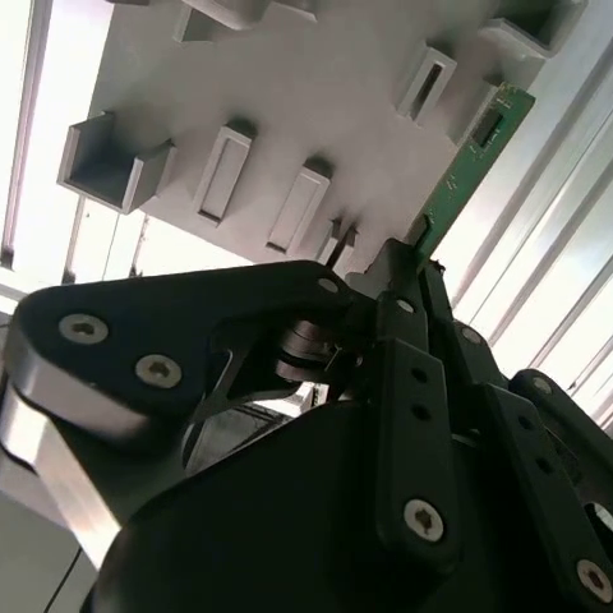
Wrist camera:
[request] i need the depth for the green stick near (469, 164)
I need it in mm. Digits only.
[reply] 160
